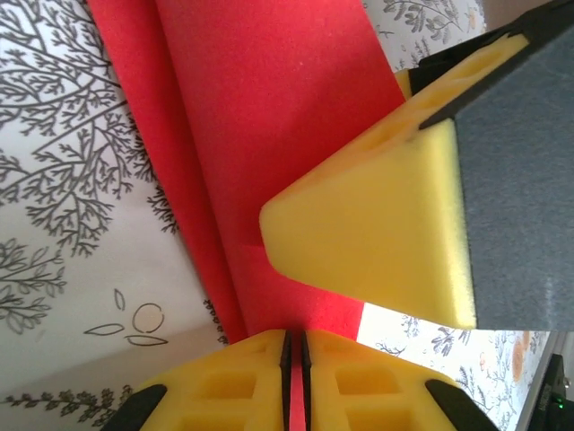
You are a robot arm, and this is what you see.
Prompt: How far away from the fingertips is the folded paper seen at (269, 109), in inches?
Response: 2.4 inches

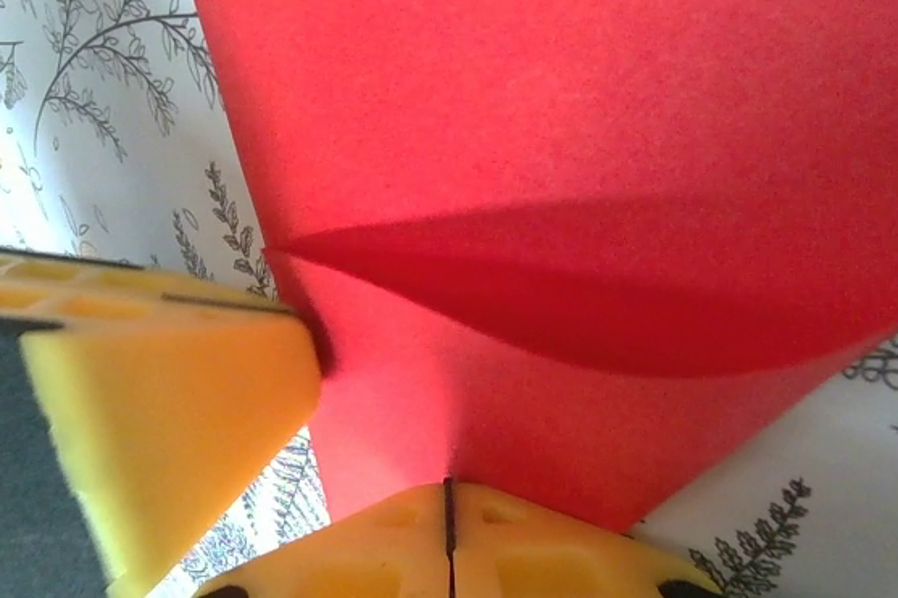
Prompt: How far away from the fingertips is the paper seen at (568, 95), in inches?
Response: 2.5 inches

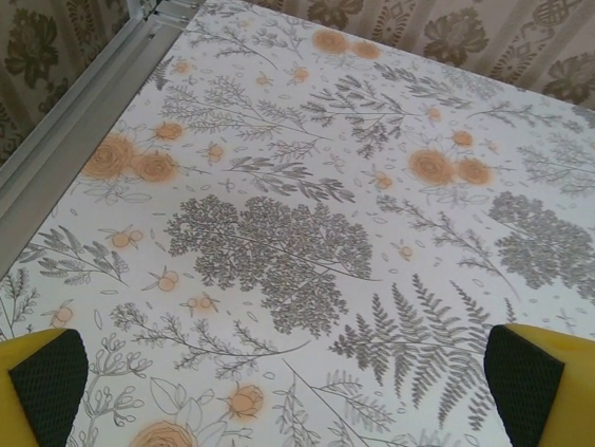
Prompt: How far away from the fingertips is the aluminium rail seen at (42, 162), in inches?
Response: 12.2 inches

